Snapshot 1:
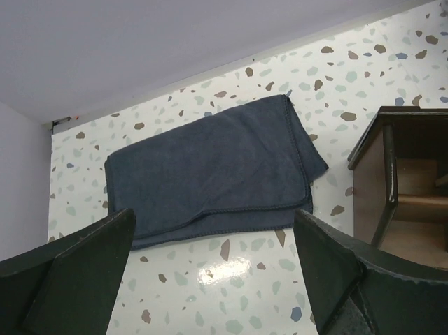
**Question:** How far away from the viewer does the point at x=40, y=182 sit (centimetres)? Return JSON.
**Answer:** {"answer_cm": 48.1}

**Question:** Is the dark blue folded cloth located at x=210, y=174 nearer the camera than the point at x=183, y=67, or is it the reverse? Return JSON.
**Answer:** {"answer": "dark blue folded cloth located at x=210, y=174"}

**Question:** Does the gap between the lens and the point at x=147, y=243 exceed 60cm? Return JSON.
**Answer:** {"answer": false}

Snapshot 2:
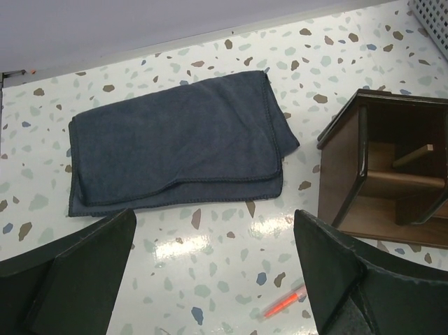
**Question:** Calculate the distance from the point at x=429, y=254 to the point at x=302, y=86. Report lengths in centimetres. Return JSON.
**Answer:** {"answer_cm": 28.2}

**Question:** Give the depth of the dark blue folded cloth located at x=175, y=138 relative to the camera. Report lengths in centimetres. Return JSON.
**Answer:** {"answer_cm": 38.8}

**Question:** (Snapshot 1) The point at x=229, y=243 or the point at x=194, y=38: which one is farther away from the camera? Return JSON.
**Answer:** {"answer": "point at x=194, y=38"}

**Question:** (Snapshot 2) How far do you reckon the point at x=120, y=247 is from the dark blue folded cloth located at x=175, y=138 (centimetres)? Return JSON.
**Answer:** {"answer_cm": 27.5}

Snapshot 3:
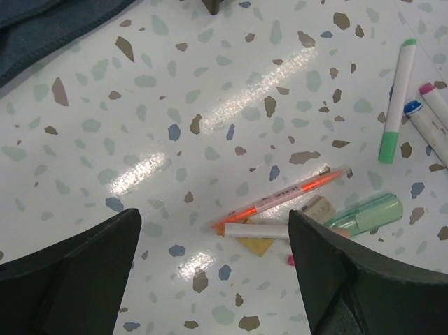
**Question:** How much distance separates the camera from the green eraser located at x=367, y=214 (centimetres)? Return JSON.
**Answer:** {"answer_cm": 26.1}

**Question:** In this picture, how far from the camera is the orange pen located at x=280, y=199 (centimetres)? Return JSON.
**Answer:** {"answer_cm": 26.2}

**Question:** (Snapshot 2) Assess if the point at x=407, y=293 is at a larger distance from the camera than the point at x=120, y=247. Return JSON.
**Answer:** {"answer": false}

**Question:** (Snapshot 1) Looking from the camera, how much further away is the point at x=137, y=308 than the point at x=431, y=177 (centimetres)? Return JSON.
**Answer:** {"answer_cm": 7.5}

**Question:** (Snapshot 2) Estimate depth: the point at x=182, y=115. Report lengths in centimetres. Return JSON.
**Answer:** {"answer_cm": 40.0}

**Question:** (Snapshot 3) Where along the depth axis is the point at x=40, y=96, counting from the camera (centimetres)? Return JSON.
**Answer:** {"answer_cm": 25.2}

